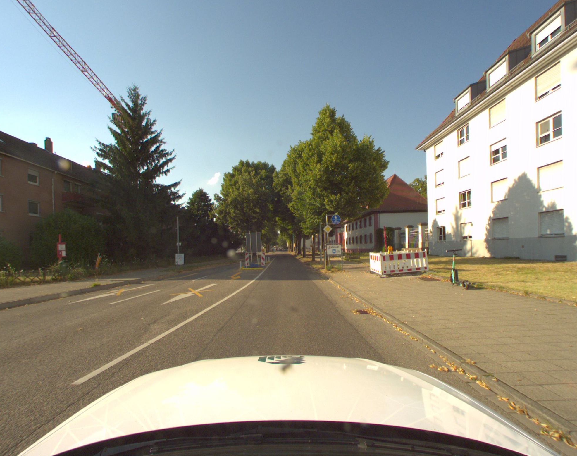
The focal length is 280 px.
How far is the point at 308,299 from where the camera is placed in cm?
879

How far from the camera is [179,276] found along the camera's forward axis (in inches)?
664

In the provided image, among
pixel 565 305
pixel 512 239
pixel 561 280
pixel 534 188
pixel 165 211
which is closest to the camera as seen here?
pixel 565 305

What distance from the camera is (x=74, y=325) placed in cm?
552

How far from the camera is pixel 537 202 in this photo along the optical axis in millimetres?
17981

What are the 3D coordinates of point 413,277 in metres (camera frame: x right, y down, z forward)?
(5.53, 2.20, 12.73)

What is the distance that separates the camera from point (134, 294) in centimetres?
964

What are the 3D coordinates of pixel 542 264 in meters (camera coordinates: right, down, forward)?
(12.25, 1.79, 14.14)

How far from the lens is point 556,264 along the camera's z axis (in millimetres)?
13730

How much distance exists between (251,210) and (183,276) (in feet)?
83.0

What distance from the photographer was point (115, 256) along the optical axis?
25840 mm

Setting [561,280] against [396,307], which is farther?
[561,280]

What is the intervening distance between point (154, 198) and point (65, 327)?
91.0 feet

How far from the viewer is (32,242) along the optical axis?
1015 inches

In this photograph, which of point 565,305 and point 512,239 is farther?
point 512,239

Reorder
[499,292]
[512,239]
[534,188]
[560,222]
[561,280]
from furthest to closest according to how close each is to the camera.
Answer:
[512,239]
[534,188]
[560,222]
[561,280]
[499,292]

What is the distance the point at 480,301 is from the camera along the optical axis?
725 cm

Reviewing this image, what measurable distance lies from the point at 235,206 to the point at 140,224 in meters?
13.8

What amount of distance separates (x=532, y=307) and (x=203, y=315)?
748 centimetres

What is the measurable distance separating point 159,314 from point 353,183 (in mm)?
14723

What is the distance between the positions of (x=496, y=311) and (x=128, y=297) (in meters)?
10.0

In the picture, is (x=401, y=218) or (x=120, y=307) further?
(x=401, y=218)

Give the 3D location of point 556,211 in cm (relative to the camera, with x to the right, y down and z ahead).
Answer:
(1522, -89, 1696)
